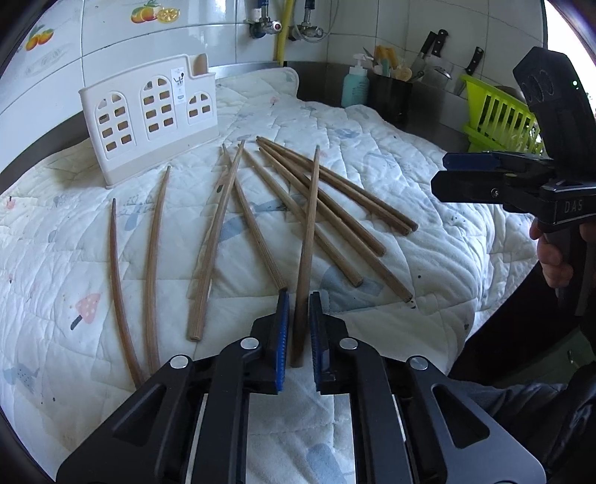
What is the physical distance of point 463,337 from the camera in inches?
4.63

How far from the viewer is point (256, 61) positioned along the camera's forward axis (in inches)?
16.24

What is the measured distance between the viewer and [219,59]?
355mm

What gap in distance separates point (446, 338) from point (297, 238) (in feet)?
0.41

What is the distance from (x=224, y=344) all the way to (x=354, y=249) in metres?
0.11

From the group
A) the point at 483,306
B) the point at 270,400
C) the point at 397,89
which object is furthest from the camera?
the point at 397,89

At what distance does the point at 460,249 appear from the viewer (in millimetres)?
165

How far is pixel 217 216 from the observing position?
0.18 meters

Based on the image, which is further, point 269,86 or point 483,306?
point 269,86

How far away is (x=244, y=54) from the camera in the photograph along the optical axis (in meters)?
0.39

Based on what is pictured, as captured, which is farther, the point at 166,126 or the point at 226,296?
the point at 166,126

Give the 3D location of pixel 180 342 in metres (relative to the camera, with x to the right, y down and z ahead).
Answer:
(-0.067, 0.057, 0.107)

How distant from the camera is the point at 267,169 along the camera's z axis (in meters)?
0.24

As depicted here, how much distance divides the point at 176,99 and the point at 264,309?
279mm

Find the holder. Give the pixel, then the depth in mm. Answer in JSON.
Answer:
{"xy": [148, 120], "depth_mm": 210}

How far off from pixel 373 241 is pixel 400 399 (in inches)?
4.63

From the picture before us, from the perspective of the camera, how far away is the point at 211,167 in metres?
0.24

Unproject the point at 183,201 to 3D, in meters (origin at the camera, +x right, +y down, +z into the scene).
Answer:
(-0.111, -0.038, 0.195)
